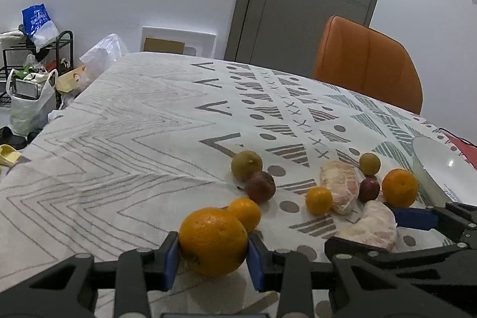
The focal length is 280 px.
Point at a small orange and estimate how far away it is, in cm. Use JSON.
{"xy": [212, 237], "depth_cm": 13.2}
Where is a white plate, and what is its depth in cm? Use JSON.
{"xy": [447, 178], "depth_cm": 32.7}
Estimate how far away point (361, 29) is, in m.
0.740
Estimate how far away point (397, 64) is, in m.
0.760
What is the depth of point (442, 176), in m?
0.327
